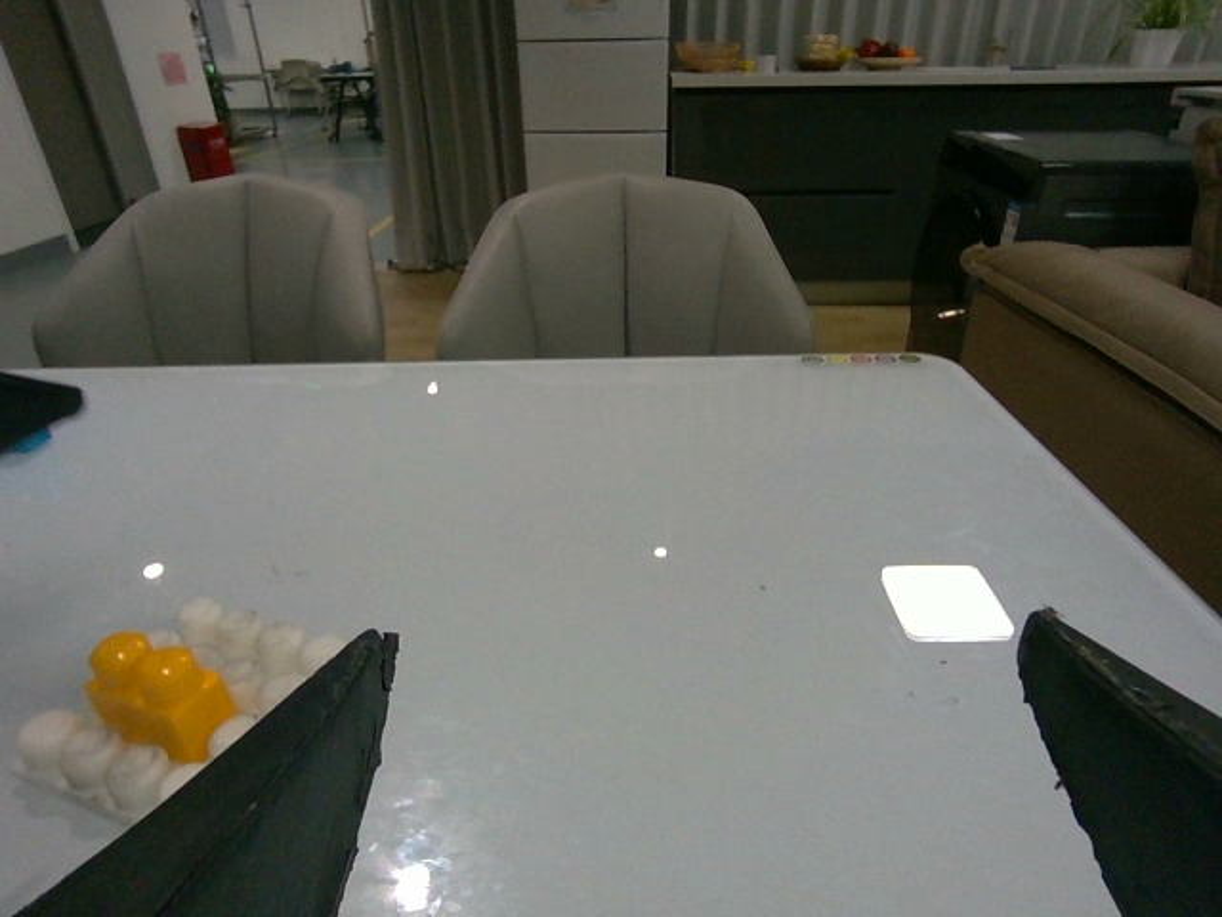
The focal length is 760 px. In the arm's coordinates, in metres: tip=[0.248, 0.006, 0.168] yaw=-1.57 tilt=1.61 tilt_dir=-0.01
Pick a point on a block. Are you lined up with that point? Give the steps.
Block: pixel (153, 690)
Going straight down, the gripper lands: below the picture
Offset right in the picture ≈ -0.232 m
Offset up in the picture ≈ 0.191 m
Picture right, in the arm's axes = (cos(yaw), sin(yaw)) = (cos(-1.57), sin(-1.57)) = (0.001, -1.000)
Picture up, in the arm's axes = (-sin(yaw), cos(yaw)) = (1.000, 0.001)
Move = offset right × picture right + offset up × picture up = -0.232 × (0.001, -1.000) + 0.191 × (1.000, 0.001) = (0.191, 0.232) m
New position = tip + move = (0.248, 0.006) + (0.191, 0.232) = (0.439, 0.238) m
Distance to move = √(0.191² + 0.232²) = 0.301 m
Lined up (within 0.02 m)? 0.301 ≥ 0.02, so no
